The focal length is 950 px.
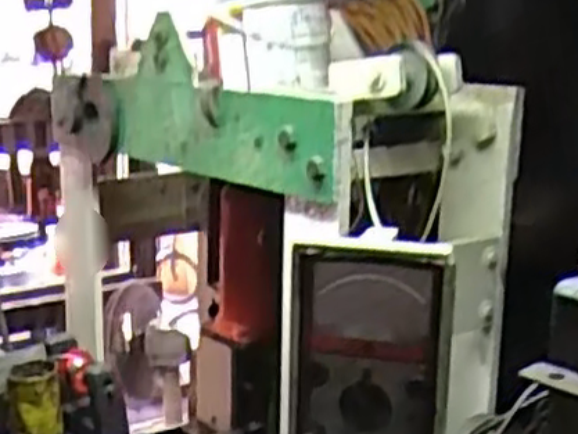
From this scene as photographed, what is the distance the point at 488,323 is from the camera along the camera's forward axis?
1.37 m

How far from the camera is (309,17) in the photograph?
1312 mm

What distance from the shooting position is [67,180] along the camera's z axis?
5.400ft

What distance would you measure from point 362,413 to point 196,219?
106.9cm

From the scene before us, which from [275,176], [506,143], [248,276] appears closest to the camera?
[275,176]

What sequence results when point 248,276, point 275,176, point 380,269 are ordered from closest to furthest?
point 380,269, point 275,176, point 248,276

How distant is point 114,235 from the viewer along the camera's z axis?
66.91 inches

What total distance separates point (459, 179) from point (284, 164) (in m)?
0.31

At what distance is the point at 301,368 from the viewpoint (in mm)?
754

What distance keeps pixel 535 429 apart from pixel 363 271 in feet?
1.51

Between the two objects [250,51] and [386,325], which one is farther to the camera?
[250,51]

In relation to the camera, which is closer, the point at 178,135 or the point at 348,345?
the point at 348,345

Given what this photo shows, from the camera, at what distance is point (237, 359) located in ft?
8.28

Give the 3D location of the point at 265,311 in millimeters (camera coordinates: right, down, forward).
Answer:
(-39, 156, 1566)

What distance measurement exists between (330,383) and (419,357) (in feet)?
0.24

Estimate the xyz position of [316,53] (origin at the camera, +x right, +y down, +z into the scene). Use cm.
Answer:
(3.8, -23.2, 137.3)

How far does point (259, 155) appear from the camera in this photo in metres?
1.24

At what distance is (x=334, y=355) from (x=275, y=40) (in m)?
0.67

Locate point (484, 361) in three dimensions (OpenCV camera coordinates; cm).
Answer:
(28.9, 21.4, 142.7)

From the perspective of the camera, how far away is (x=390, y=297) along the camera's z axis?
727 mm

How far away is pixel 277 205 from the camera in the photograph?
4.326 ft

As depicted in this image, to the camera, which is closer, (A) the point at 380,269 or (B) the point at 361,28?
(A) the point at 380,269

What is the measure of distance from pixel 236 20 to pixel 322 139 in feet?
0.79
